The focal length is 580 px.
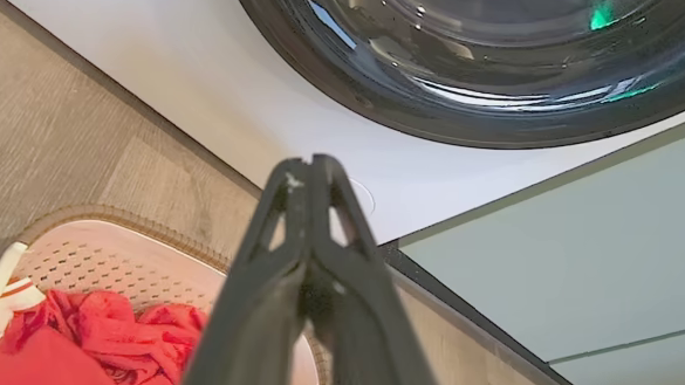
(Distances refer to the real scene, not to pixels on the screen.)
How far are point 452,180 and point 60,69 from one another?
452 mm

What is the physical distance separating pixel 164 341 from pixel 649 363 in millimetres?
869

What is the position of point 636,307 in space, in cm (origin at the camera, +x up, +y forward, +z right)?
(-16.6, 88.6, 43.0)

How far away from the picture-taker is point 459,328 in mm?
1041

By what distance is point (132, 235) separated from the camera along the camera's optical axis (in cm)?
42.7

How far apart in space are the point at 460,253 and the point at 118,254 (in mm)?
502

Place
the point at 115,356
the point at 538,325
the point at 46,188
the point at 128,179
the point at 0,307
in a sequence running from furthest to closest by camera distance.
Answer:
the point at 538,325 → the point at 128,179 → the point at 46,188 → the point at 115,356 → the point at 0,307

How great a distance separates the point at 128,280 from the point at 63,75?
269 mm

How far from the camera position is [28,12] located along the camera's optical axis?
1.814ft

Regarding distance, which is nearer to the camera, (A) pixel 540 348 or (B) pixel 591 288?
(B) pixel 591 288

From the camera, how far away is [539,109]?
1.730ft

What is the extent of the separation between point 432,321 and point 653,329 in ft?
1.106

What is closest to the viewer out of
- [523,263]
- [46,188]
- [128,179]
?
[46,188]

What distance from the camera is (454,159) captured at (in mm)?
638

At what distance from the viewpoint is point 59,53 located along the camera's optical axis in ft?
1.978

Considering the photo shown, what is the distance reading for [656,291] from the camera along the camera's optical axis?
33.26 inches

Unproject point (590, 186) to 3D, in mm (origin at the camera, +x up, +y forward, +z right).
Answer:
(8, 674, 284)

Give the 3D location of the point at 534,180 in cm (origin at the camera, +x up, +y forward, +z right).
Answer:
(1.4, 65.7, 21.4)

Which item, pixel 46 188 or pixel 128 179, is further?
pixel 128 179

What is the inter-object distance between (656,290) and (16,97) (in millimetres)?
850

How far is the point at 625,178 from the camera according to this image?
0.659 meters

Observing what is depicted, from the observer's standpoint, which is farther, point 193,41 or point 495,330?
point 495,330

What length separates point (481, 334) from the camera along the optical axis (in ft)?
3.593
